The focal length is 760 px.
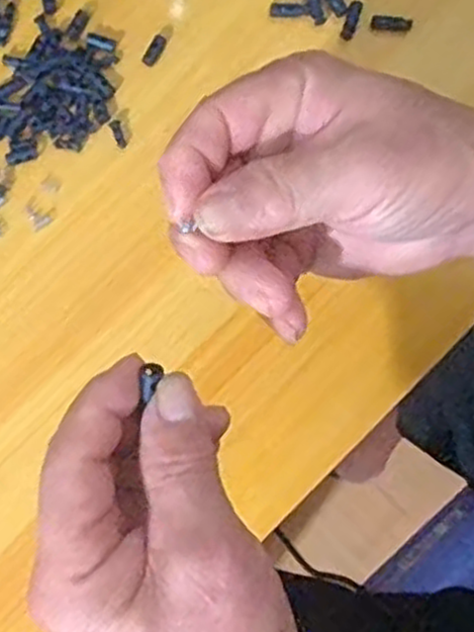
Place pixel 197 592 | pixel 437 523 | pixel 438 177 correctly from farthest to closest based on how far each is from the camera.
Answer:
1. pixel 437 523
2. pixel 438 177
3. pixel 197 592

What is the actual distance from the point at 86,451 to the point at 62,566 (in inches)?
1.36

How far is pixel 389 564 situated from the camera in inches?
21.78

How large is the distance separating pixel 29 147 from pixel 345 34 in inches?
7.84

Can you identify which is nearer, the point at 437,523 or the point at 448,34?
the point at 448,34

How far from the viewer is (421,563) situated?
0.549 m

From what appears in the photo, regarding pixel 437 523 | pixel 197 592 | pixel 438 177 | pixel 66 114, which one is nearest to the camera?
pixel 197 592

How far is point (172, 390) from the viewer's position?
0.820 feet

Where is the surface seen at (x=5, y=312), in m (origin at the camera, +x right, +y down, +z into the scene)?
(-0.134, -0.002, 0.428)

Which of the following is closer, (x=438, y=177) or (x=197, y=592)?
(x=197, y=592)

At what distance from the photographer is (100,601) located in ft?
0.726

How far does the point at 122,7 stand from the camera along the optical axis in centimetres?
45.4

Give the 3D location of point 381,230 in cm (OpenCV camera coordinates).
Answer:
(4.9, -3.0, 27.1)

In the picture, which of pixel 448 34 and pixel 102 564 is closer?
pixel 102 564

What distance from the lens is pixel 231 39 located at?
1.513 feet

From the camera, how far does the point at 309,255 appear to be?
0.307 meters

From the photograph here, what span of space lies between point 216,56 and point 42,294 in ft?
0.583

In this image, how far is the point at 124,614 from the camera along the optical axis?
22.1cm

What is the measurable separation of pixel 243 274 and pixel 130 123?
21.6 cm

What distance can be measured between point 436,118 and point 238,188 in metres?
0.072

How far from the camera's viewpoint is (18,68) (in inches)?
17.33

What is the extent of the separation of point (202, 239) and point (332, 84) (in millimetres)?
70

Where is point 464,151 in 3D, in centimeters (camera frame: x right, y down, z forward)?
(7.5, -5.5, 26.6)
